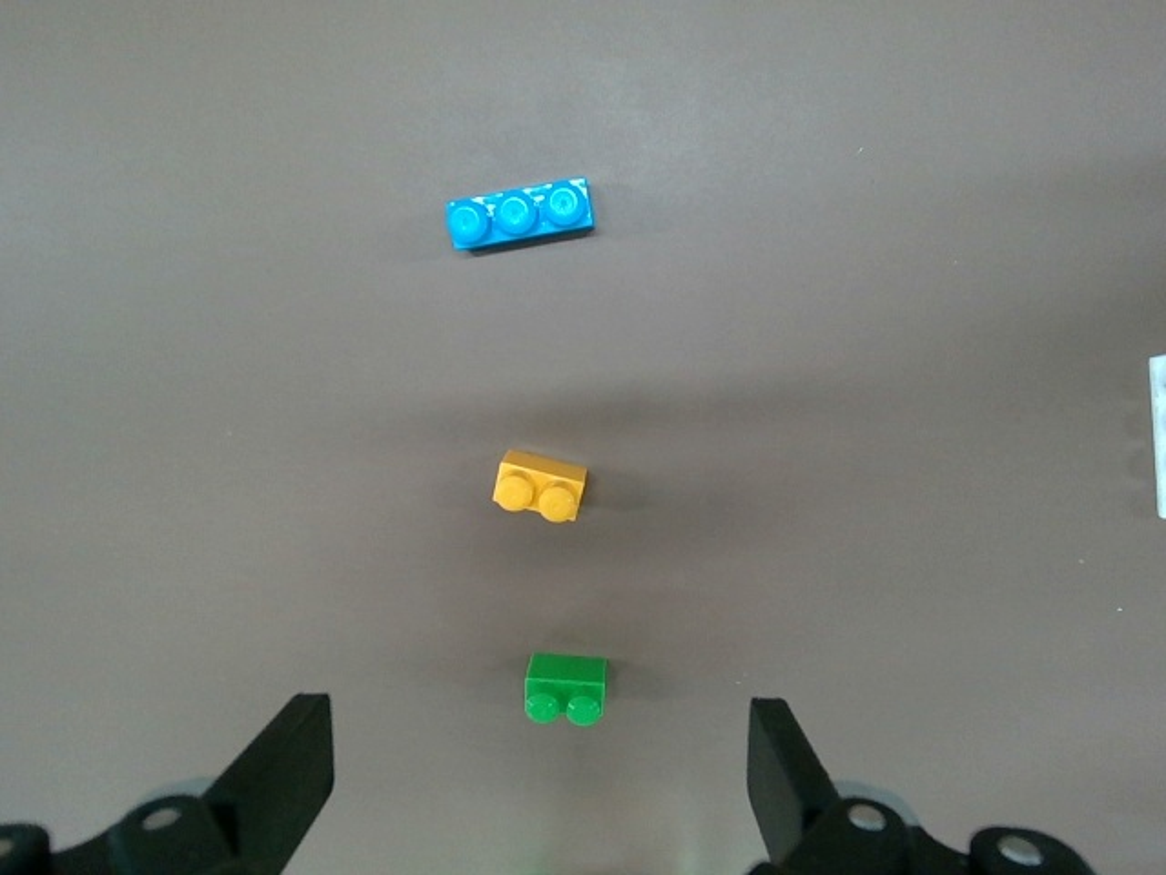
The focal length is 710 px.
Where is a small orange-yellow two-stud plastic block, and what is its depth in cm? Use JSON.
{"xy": [540, 483], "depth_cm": 50.7}
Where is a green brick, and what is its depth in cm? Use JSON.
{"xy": [565, 684], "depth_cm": 55.5}
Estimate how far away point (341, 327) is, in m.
0.521
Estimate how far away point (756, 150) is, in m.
0.479
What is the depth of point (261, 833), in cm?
11.9
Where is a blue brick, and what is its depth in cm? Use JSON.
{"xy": [543, 210], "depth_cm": 45.4}
